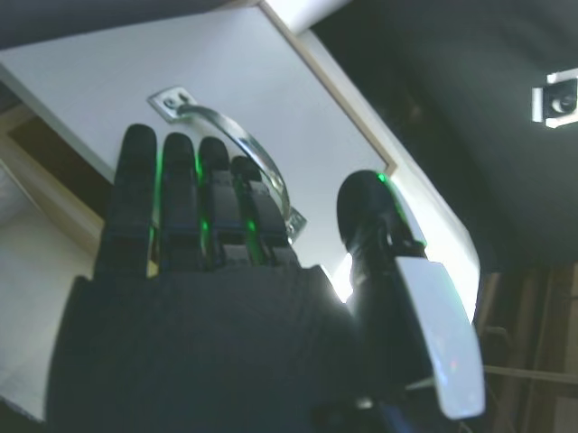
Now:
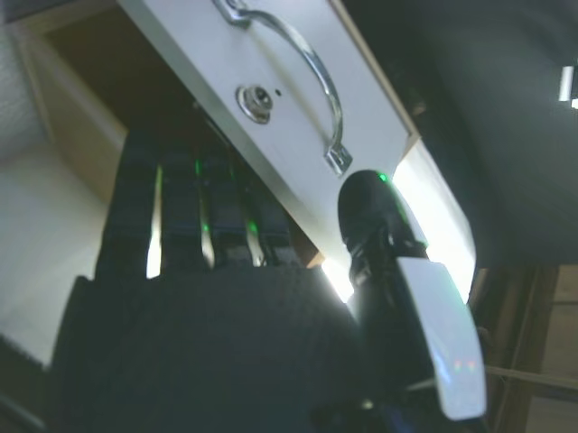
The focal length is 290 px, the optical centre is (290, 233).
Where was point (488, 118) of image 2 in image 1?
[476, 126]
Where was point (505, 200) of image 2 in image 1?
[503, 205]
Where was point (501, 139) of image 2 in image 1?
[493, 145]
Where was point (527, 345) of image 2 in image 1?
[548, 343]
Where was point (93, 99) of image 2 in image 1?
[59, 188]
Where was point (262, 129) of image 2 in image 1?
hidden
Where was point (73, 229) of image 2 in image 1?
[65, 288]
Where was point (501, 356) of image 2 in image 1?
[522, 357]
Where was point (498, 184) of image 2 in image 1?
[495, 189]
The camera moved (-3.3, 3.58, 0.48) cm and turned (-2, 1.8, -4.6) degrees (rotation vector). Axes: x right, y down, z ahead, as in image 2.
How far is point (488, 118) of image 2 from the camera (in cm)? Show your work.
Same point in image 1: (476, 126)
Lens distortion: too large to triangulate
Estimated depth ≈ 73.2 cm
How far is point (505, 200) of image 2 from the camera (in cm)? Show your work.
Same point in image 1: (503, 205)
Lens distortion: too large to triangulate
Estimated depth ≈ 82.9 cm
